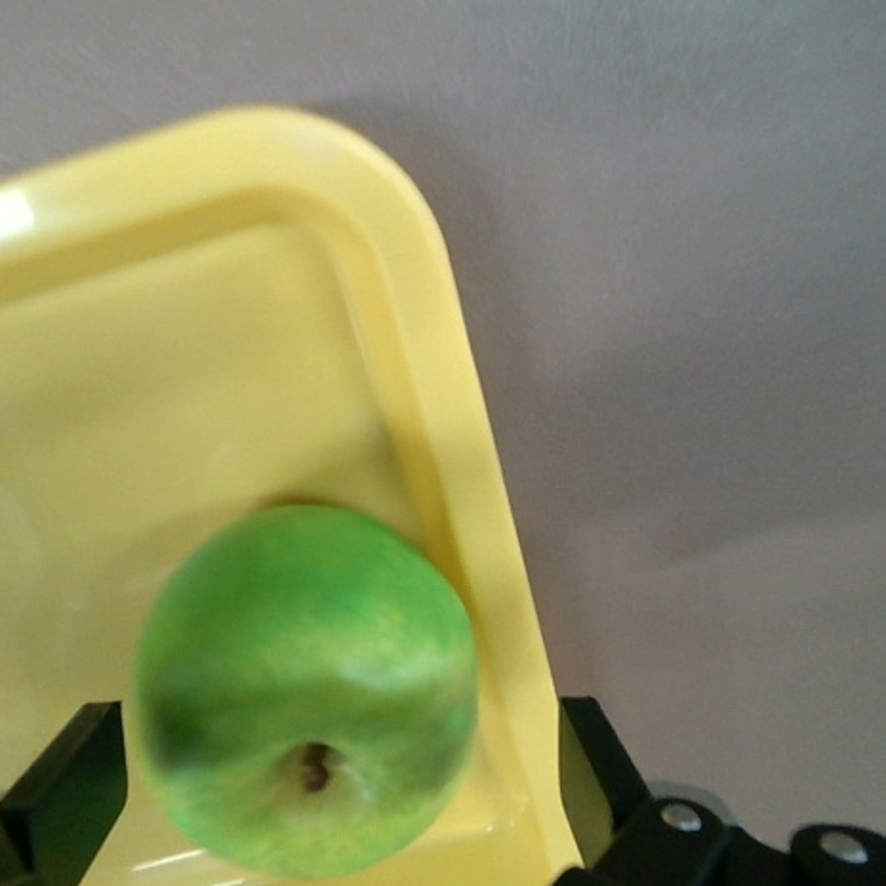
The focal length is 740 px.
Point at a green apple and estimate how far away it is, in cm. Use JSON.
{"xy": [305, 690], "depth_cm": 14.2}
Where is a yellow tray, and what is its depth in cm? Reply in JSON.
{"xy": [63, 463], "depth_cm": 19.2}
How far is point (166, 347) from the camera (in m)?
0.180
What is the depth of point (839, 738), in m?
0.249
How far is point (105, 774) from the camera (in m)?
0.138
